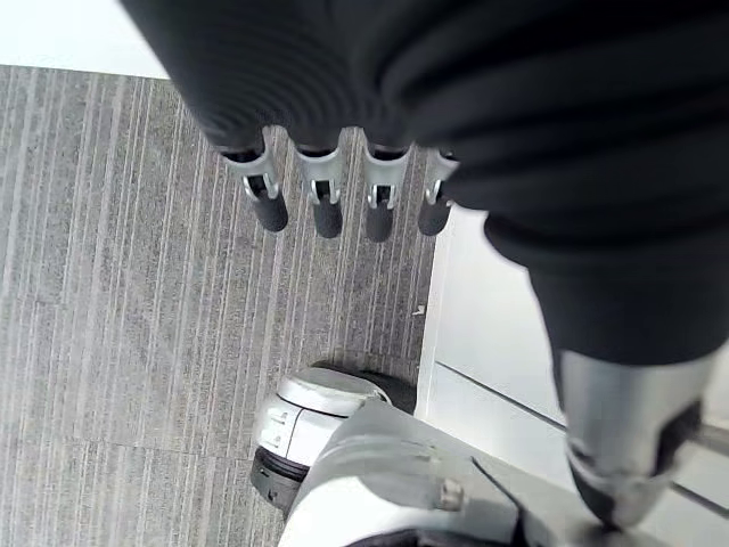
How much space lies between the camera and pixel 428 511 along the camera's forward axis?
0.13 metres

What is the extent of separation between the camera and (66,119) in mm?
650

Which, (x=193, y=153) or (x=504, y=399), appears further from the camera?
(x=193, y=153)

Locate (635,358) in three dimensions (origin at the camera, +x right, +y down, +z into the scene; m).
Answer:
(0.047, 0.014, 0.063)

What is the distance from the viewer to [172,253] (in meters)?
0.65

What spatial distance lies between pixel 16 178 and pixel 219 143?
2.754ft

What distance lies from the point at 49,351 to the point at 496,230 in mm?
857

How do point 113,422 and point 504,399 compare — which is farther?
point 113,422

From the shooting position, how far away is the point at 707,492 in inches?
6.06

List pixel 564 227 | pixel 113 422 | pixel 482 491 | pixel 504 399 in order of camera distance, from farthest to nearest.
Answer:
pixel 113 422, pixel 504 399, pixel 482 491, pixel 564 227

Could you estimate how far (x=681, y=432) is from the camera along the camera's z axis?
0.07m

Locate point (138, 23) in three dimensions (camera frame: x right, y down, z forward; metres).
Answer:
(-0.043, -0.047, 0.062)

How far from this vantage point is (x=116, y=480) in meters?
0.64

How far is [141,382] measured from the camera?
2.113 ft

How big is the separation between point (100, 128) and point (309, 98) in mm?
814

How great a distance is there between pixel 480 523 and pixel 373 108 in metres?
0.14

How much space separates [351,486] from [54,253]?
0.79 metres

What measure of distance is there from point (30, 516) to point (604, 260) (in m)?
0.98

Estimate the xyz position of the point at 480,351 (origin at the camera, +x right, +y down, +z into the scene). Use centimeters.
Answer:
(13.5, 8.8, 44.5)

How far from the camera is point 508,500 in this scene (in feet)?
0.43

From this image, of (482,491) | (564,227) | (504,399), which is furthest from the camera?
(504,399)

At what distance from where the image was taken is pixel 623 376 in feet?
0.22

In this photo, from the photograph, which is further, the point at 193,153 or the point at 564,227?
the point at 193,153
